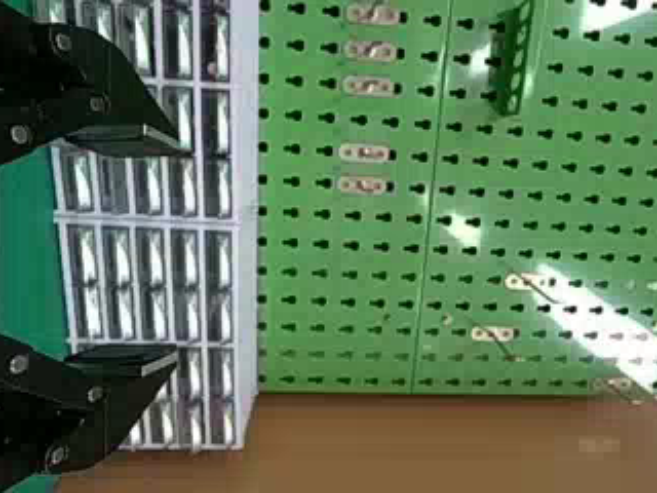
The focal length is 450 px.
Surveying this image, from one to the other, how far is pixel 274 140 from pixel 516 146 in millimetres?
418

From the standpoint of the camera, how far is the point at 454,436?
2.566 ft

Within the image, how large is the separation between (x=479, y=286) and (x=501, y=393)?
9.61 inches

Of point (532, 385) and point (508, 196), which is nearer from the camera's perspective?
point (508, 196)

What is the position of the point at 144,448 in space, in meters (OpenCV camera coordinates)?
(-0.295, 0.328, 0.738)

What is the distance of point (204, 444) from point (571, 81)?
841 millimetres

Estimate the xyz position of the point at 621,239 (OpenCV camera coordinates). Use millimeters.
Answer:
(552, -14, 787)

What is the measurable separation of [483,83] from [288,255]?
45.0 centimetres

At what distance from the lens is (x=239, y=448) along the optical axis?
0.693 meters

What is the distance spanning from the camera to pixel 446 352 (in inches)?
33.62

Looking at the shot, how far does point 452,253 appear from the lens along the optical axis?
31.57 inches

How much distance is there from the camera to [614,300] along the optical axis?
0.821m

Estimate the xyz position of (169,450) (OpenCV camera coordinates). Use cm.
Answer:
(-25.6, 33.2, 73.7)

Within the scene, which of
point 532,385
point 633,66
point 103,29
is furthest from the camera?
point 532,385

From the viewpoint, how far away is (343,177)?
0.771m

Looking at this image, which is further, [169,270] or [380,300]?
[380,300]

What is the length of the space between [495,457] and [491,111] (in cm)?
59.3

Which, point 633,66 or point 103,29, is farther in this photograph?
point 633,66

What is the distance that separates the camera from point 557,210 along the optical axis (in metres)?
0.776

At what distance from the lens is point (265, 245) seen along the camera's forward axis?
2.652 ft

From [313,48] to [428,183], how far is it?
0.294 metres

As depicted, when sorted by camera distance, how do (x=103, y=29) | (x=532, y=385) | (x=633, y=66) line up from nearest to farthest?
(x=103, y=29) → (x=633, y=66) → (x=532, y=385)

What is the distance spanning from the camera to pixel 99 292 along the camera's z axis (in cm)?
63.6
